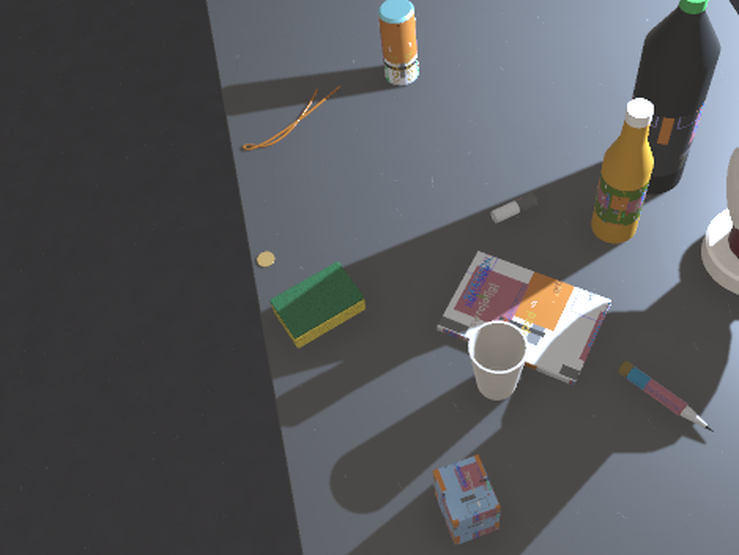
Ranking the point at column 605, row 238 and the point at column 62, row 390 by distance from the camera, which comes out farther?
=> the point at column 62, row 390
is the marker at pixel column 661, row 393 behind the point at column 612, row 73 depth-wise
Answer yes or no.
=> no
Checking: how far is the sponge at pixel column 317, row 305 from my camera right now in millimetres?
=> 1160 mm
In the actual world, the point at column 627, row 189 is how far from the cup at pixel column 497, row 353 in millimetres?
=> 260 mm
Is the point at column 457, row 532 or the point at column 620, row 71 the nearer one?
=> the point at column 457, row 532
